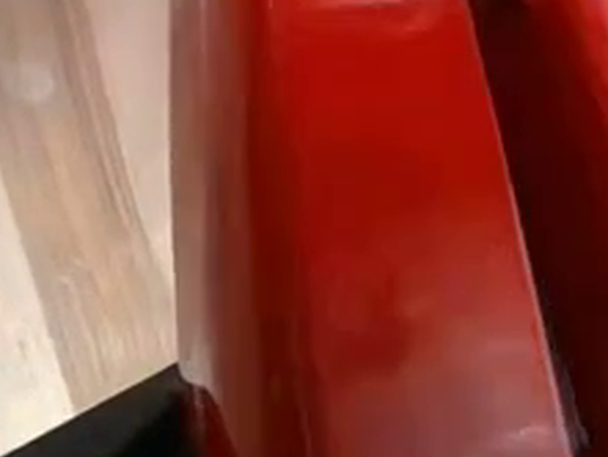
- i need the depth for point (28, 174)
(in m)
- 0.153 m.
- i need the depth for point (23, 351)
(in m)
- 0.158 m.
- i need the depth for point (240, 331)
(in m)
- 0.074 m.
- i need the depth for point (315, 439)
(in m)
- 0.069 m.
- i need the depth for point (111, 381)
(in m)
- 0.168 m.
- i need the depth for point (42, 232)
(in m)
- 0.156 m.
